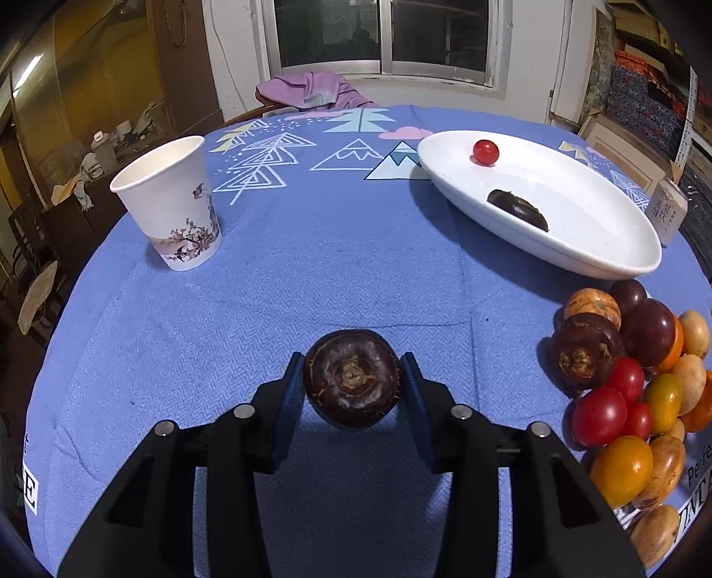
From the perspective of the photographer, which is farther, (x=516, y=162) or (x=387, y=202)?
(x=516, y=162)

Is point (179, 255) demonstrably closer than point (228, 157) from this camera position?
Yes

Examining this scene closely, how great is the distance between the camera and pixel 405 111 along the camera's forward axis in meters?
0.382

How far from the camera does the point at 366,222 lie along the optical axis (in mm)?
199

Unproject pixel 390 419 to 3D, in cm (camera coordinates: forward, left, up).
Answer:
(11.2, -1.7, -5.6)

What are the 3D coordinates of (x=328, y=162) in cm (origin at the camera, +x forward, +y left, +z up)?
(27.1, 2.5, 14.0)

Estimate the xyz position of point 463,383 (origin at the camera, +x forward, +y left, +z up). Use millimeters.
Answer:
(119, -54, -44)

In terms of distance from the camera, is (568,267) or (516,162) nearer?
(568,267)

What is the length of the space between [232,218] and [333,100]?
2.707ft

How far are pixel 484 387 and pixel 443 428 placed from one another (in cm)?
6.0

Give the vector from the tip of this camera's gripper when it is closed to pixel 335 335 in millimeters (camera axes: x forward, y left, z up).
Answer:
(-18, 6, 17)

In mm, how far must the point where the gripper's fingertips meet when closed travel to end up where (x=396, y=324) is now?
32

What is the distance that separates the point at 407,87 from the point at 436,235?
4.025 ft

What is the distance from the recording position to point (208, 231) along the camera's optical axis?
6.89 inches

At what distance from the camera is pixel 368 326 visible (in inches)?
5.64

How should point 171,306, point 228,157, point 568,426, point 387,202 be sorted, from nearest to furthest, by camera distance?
1. point 568,426
2. point 171,306
3. point 387,202
4. point 228,157

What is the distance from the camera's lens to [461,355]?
0.129 meters

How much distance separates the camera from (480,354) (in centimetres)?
12.8

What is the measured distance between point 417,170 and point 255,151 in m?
0.212

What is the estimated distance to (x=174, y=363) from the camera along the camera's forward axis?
0.129 m

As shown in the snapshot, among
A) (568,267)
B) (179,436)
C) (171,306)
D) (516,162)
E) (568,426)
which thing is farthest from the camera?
(516,162)

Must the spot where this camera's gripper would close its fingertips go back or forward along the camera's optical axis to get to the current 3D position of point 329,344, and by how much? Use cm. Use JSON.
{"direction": "back", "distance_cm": 2.1}

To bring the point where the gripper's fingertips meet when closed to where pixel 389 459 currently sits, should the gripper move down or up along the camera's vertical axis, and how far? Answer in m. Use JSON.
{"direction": "down", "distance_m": 0.036}

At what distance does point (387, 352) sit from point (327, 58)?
1457 millimetres

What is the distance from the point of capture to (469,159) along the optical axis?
0.255 m

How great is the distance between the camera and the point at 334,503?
0.290ft

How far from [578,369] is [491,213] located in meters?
0.099
